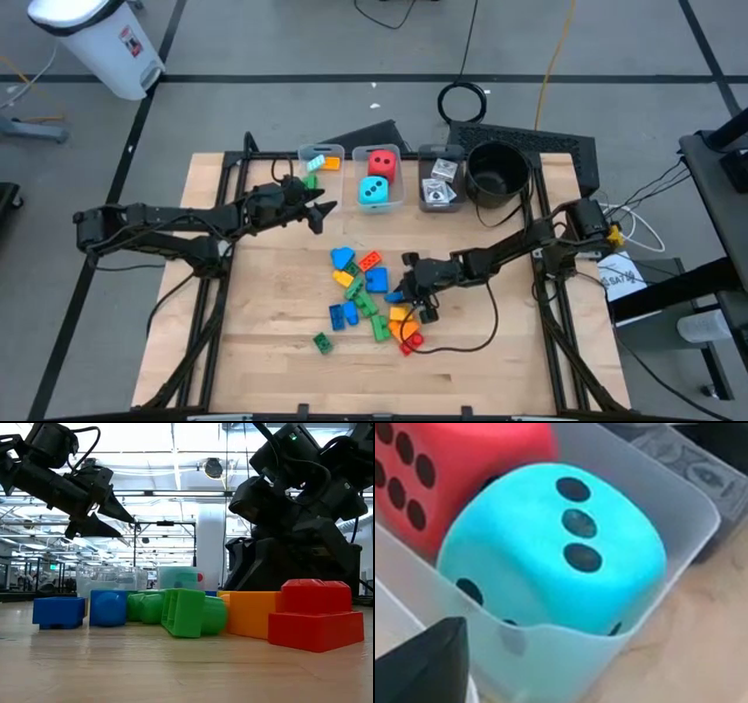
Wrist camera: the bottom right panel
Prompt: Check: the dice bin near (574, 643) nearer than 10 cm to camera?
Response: No

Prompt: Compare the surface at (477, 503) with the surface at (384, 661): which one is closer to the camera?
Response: The surface at (384, 661)

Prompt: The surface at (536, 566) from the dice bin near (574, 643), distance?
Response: 3.4 cm

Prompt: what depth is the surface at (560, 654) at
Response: 22.9 cm

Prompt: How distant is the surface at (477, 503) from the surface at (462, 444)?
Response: 4.0 cm

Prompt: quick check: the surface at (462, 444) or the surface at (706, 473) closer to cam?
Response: The surface at (462, 444)

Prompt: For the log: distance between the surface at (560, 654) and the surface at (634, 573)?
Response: 4.7 cm

